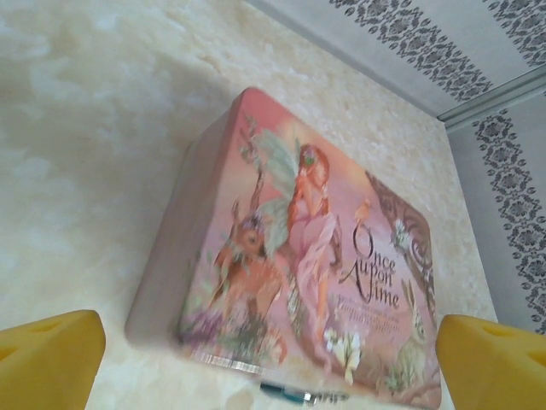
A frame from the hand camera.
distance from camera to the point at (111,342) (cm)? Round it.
About 21 centimeters

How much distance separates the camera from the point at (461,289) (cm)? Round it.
About 55 centimeters

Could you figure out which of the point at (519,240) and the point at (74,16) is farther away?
The point at (519,240)

